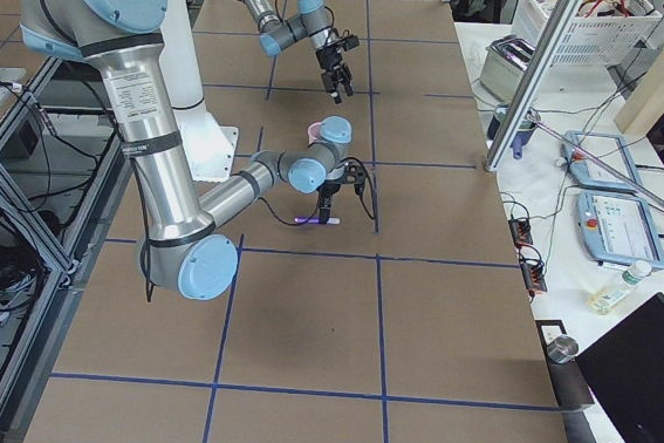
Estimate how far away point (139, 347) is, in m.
1.083
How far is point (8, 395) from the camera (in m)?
1.782
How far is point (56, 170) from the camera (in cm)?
248.1
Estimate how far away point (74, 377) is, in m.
1.034
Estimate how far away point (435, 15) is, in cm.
206.3
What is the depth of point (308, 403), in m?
1.001
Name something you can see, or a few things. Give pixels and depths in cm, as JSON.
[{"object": "small metal cup", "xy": [562, 349], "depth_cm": 108.9}, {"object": "plastic bottle yellow liquid", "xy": [604, 298], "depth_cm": 120.7}, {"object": "dark blue pot with lid", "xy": [525, 136], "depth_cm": 164.8}, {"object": "black monitor", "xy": [627, 373], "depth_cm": 86.0}, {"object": "aluminium frame post", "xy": [529, 99], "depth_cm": 120.4}, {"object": "green handled reacher grabber", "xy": [614, 170], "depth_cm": 144.6}]
